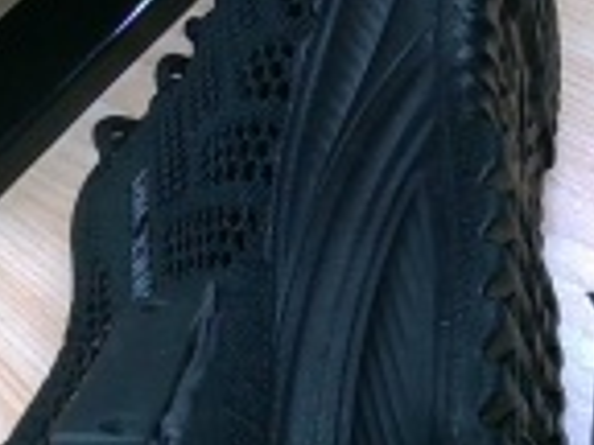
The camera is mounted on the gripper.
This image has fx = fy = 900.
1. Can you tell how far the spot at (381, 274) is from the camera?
136 mm
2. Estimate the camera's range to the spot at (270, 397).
138 mm
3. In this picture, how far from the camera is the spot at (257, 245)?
151 mm
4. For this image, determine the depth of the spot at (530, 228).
166 mm
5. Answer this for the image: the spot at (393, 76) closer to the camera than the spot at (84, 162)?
yes
